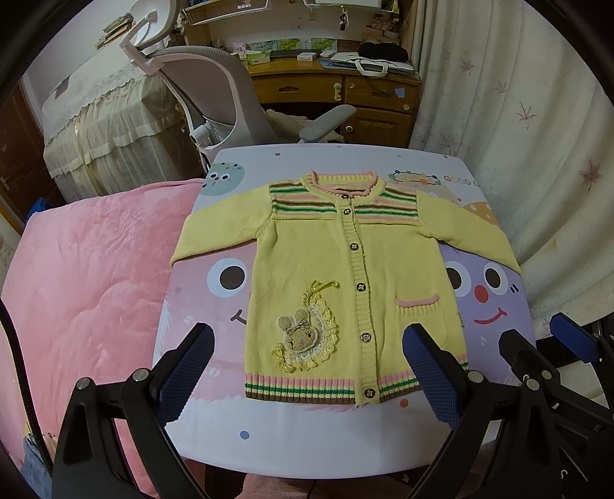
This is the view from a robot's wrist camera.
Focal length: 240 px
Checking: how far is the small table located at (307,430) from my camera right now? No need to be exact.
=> 245 millimeters
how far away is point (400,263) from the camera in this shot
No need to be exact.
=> 356 millimeters
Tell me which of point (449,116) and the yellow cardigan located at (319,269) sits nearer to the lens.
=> the yellow cardigan located at (319,269)
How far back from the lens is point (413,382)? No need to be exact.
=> 263 millimeters
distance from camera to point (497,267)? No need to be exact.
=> 350 millimeters
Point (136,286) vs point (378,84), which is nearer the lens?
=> point (136,286)
